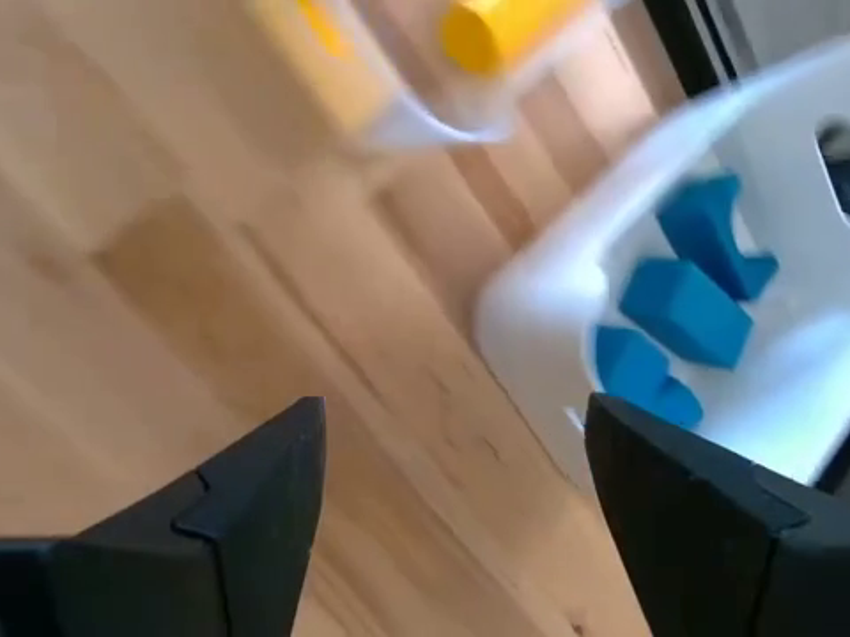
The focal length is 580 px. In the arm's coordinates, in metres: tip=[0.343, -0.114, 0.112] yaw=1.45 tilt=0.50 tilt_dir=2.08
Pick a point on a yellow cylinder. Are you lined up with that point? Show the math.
Yellow cylinder: at (496, 29)
Going straight down, the gripper lands at: (302, 348)
Offset right in the image ≈ 0.067 m
Offset up in the image ≈ 0.119 m
Image right, in the arm's axes = (cos(yaw), sin(yaw)) = (cos(1.45), sin(1.45)) = (0.121, 0.993)
Image up, in the arm's axes = (-sin(yaw), cos(yaw)) = (-0.993, 0.121)
Move = offset right × image right + offset up × image up = 0.067 × (0.121, 0.993) + 0.119 × (-0.993, 0.121) = (-0.110, 0.081) m
Target = tip + move = (0.343, -0.114) + (-0.110, 0.081) = (0.233, -0.033) m
Distance to move = √((-0.110)² + 0.081²) = 0.137 m
Lined up (within 0.02 m)? 0.137 ≥ 0.02, so no
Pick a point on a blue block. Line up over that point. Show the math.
Blue block: at (673, 301)
Going straight down, the gripper lands at: (302, 348)
Offset right in the image ≈ 0.164 m
Offset up in the image ≈ 0.017 m
Image right, in the arm's axes = (cos(yaw), sin(yaw)) = (cos(1.45), sin(1.45)) = (0.121, 0.993)
Image up, in the arm's axes = (-sin(yaw), cos(yaw)) = (-0.993, 0.121)
Move = offset right × image right + offset up × image up = 0.164 × (0.121, 0.993) + 0.017 × (-0.993, 0.121) = (0.003, 0.165) m
Target = tip + move = (0.343, -0.114) + (0.003, 0.165) = (0.346, 0.051) m
Distance to move = √(0.003² + 0.165²) = 0.165 m
Already lined up (within 0.02 m)? 0.165 ≥ 0.02, so no
